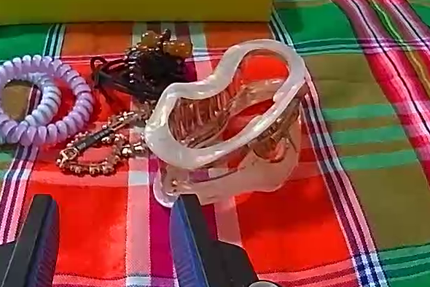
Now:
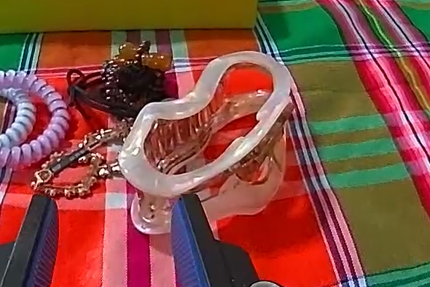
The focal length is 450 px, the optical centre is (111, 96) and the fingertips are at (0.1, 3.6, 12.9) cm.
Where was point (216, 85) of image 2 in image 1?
[235, 70]
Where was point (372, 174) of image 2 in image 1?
[383, 158]
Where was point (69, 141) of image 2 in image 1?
[93, 122]
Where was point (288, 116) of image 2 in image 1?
[303, 99]
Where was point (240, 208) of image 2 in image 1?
[257, 185]
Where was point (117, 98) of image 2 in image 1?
[140, 82]
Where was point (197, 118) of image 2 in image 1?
[217, 100]
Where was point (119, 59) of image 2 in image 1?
[142, 46]
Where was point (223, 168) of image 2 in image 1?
[243, 142]
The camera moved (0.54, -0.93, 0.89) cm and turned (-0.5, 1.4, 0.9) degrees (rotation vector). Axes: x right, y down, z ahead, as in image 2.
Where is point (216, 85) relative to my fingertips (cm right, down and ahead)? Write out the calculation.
In image 1: (235, 70)
Lens distortion: small
Without the rotation = (235, 70) rotated by (0.5, -1.4, -0.9) degrees = (223, 64)
Parallax in y = 64 - 85 = -21 px
Pixels from centre = 64 - 96 = -32 px
Depth = (focal length × move down - pixels from centre × move ahead) / parallax = (450 × (-0.93) - (-32) × 0.89) / (-21) = (-418.5 - (-28.48)) / (-21) = -390.02 / (-21) = 18.6 cm
Right of the camera = (x - centre x) × depth / focal length = (216 - 111) × 18.6 / 450 = 4.3 cm
Down from the camera = (y - centre y) × depth / focal length = (85 - 96) × 18.6 / 450 = -0.5 cm
From the fingertips = (right, down, depth) - fingertips = (4.3, -0.5, 18.6) - (0.1, 3.6, 12.9) = (4.2, -4.1, 5.7) cm
Between the fingers? no
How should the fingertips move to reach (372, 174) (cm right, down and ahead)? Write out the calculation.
In image 1: (383, 158)
Lens distortion: too large to triangulate
Estimated depth ≈ 17.0 cm
Right of the camera ≈ 11.4 cm
Down from the camera ≈ 3.4 cm
From the fingertips = (right, down, depth) - fingertips = (11.4, 3.4, 17.0) - (0.1, 3.6, 12.9) = (11.3, -0.2, 4.1) cm
Between the fingers? no
